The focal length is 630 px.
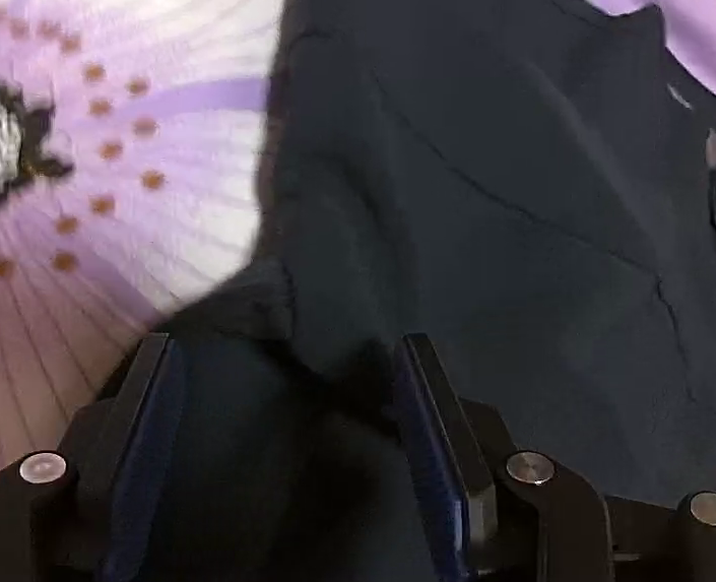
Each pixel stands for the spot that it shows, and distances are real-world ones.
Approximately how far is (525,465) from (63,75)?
5.87 inches

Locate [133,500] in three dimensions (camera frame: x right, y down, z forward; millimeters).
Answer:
(-30, 30, 79)

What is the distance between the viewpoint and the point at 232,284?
5.86 inches

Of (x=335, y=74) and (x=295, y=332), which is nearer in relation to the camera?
(x=295, y=332)

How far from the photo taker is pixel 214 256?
15.8cm

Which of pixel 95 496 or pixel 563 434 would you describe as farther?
pixel 563 434

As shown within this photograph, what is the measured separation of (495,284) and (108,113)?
11.4 cm

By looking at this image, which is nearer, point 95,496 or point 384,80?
point 95,496

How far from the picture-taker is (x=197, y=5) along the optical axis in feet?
0.599

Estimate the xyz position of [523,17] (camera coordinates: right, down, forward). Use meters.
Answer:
(0.077, -0.120, 0.256)

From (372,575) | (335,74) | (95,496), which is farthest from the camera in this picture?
(335,74)

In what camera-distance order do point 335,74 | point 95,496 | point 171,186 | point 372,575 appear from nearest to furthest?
1. point 95,496
2. point 372,575
3. point 171,186
4. point 335,74

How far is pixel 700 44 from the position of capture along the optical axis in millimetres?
399

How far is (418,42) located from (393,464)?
13.3 centimetres

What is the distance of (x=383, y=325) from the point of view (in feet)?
0.491

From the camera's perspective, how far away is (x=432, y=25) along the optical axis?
0.662ft

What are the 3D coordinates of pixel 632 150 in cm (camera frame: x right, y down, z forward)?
(13.1, -6.2, 27.2)

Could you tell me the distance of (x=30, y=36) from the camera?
5.82 inches

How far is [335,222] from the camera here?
155 millimetres

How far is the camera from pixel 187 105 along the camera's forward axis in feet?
0.552

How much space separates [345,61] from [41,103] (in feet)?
0.298

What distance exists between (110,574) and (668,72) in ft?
1.331

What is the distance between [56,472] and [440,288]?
105 millimetres
